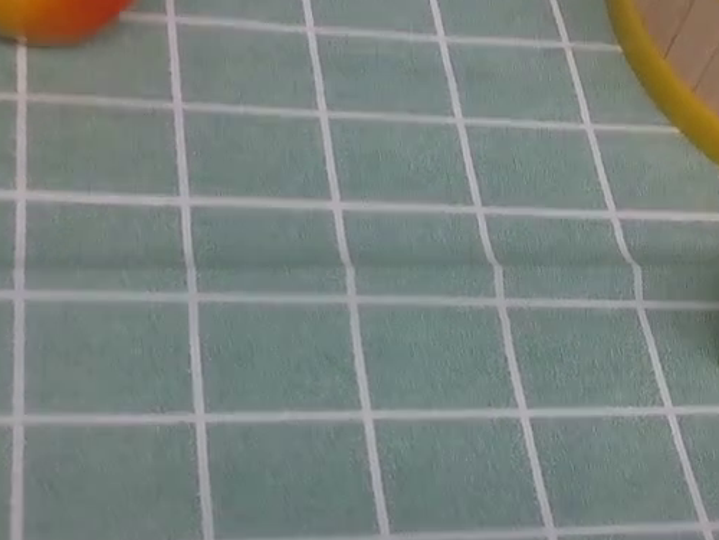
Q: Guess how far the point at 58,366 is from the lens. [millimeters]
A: About 365mm
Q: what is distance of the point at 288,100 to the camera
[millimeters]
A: About 445mm
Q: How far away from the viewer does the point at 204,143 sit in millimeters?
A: About 426mm
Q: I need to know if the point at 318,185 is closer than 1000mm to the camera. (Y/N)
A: Y
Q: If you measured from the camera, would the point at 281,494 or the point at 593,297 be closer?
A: The point at 281,494
